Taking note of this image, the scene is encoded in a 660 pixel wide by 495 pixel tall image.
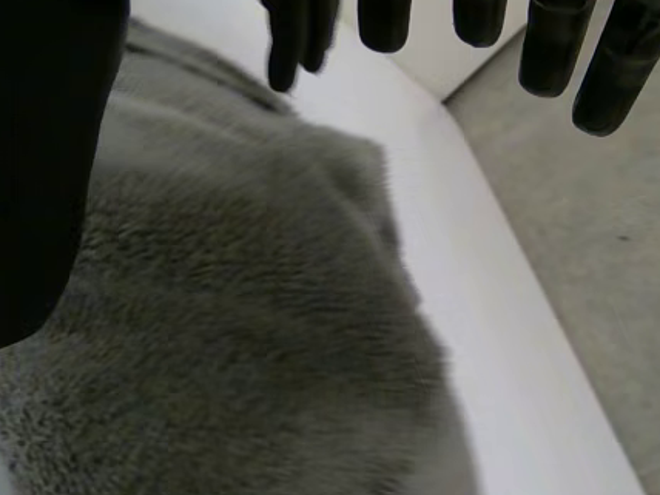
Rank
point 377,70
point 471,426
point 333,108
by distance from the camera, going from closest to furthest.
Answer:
point 471,426 → point 333,108 → point 377,70

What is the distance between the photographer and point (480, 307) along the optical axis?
501 mm

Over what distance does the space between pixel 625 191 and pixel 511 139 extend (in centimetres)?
18.9

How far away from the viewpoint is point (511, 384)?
0.45 m

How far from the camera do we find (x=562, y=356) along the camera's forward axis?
0.57m

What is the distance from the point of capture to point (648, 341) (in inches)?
21.67

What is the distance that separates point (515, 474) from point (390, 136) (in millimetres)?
339

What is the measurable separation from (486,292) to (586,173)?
23.9 cm

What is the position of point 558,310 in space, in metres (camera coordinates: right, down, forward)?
(0.243, 0.067, 0.631)

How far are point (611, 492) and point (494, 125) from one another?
1.648 feet

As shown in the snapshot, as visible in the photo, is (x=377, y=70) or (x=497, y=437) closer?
(x=497, y=437)

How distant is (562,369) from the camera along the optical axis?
21.50 inches

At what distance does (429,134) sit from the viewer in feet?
2.34

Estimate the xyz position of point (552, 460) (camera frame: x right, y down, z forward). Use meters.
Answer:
(0.160, 0.153, 0.424)

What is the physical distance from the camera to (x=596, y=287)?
611 mm

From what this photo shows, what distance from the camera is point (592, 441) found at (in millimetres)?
493

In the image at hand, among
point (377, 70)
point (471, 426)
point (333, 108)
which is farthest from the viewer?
point (377, 70)

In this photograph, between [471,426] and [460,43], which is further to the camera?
[460,43]

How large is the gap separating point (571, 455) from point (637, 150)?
1.157 ft

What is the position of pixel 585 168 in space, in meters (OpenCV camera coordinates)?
(0.289, -0.089, 0.676)

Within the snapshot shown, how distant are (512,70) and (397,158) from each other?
35.5 cm

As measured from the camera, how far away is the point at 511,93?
811 millimetres

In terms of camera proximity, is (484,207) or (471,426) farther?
(484,207)
